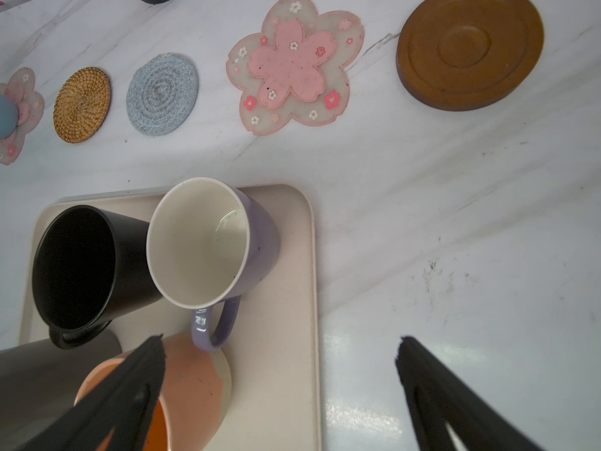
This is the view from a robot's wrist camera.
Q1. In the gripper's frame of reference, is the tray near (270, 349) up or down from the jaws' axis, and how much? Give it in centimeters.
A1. down by 13.4 cm

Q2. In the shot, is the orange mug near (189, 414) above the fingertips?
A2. no

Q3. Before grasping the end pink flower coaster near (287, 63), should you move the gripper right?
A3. yes

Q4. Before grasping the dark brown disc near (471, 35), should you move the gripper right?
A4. yes

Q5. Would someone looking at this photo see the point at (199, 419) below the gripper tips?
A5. yes

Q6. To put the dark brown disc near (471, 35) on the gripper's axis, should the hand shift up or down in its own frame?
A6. up

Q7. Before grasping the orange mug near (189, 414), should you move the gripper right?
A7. no

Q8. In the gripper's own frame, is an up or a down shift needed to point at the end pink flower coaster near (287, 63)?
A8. up

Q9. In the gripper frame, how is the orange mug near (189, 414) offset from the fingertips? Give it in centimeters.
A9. left by 6.0 cm, down by 11.3 cm, forward by 3.8 cm

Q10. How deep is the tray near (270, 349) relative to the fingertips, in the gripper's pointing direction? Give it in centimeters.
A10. 9.9 cm

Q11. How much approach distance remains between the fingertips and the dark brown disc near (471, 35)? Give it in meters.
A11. 0.203 m

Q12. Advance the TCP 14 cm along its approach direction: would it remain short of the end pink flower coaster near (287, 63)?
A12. yes

